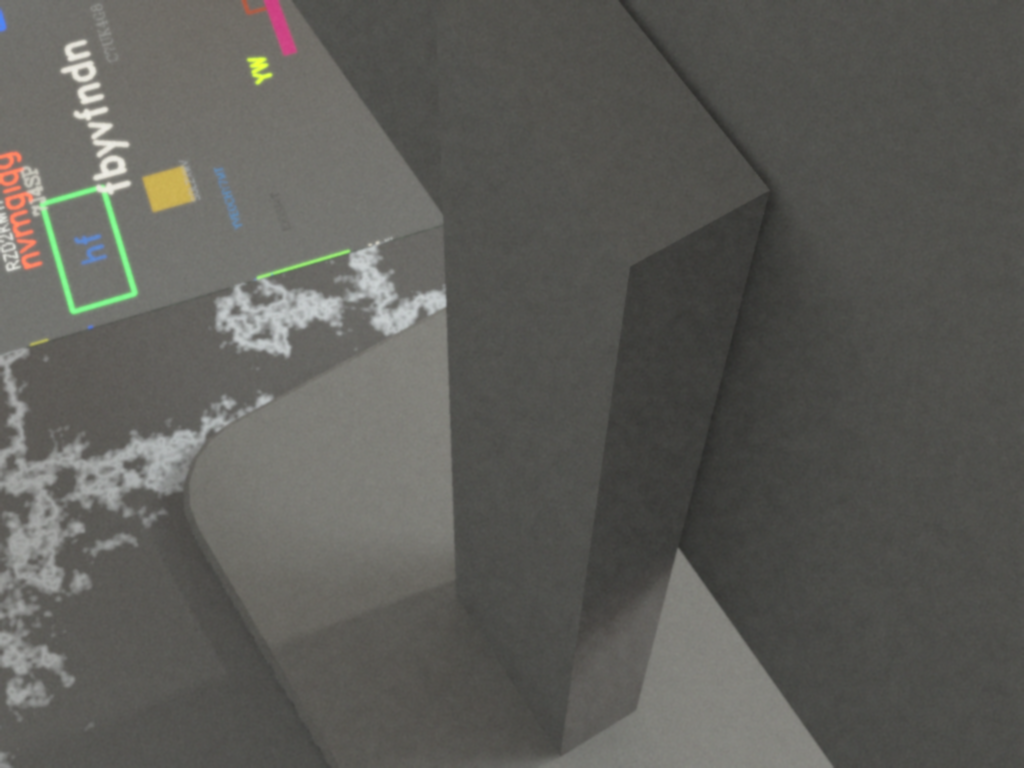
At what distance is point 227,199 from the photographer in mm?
1445

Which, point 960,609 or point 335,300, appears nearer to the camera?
point 960,609

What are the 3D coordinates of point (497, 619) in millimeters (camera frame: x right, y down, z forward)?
(-4, 62, 501)

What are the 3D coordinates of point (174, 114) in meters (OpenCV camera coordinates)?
(-0.264, -0.211, 1.479)

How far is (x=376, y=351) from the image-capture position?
22.53 inches

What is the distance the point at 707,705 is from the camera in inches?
20.67

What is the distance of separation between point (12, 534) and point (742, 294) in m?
0.312

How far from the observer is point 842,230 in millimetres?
271

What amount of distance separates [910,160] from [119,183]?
1263 millimetres

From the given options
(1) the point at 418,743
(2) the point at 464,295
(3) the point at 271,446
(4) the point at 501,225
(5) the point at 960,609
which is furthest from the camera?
(3) the point at 271,446

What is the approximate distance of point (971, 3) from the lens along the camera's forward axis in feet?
0.702

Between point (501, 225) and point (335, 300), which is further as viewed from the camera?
point (335, 300)

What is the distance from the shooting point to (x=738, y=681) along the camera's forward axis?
1.733 ft

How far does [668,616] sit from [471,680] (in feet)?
0.193

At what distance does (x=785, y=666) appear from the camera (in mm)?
392

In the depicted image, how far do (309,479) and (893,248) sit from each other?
0.318 m

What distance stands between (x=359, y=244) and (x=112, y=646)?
2.976 feet

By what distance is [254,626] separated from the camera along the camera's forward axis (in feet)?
1.752

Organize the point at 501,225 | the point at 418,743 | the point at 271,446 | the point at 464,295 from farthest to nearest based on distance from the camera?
the point at 271,446, the point at 418,743, the point at 464,295, the point at 501,225

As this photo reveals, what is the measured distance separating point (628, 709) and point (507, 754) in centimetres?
3.5

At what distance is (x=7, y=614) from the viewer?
0.544 metres

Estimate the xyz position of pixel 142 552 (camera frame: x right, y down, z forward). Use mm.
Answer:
(-108, 49, 553)
